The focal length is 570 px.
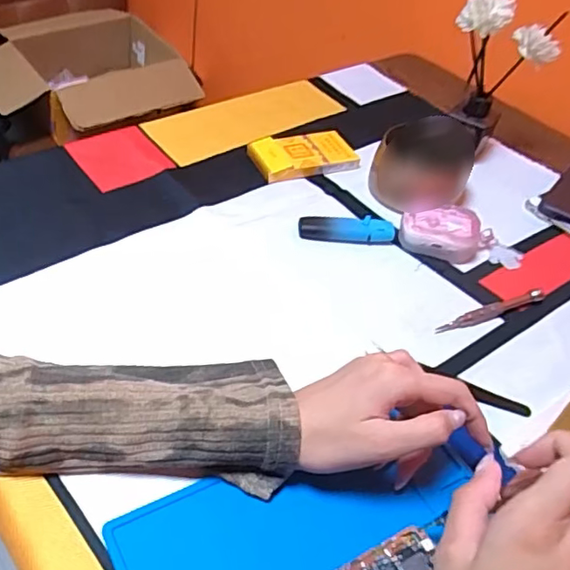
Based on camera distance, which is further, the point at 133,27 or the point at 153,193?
the point at 133,27

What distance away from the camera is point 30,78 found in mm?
994

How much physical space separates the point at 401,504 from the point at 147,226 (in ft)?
1.011

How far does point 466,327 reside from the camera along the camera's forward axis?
18.79 inches

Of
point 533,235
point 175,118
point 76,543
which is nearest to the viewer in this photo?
point 76,543

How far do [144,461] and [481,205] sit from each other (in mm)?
439

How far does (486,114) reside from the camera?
63.7 centimetres

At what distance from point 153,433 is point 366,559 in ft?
0.461

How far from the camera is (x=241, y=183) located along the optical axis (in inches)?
22.35

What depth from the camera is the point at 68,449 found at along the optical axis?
313mm

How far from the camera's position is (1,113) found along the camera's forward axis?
38.73 inches

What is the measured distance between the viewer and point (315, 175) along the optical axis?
59.8cm

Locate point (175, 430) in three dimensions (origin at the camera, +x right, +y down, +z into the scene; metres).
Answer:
(-0.065, 0.086, 0.321)

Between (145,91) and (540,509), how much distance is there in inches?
43.70

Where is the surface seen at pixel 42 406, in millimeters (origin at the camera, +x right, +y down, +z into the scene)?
(-141, 71, 306)

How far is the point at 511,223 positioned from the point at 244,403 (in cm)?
37.1

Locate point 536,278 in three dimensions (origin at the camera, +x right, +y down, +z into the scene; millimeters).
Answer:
(211, -2, 538)

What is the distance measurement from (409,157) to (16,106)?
2.442 feet

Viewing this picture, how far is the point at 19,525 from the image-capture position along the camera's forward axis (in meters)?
0.300

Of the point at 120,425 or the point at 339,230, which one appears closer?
the point at 120,425

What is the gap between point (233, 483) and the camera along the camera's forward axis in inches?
13.31

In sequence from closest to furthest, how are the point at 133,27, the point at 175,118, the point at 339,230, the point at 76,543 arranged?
the point at 76,543 < the point at 339,230 < the point at 175,118 < the point at 133,27

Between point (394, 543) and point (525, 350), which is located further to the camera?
point (525, 350)
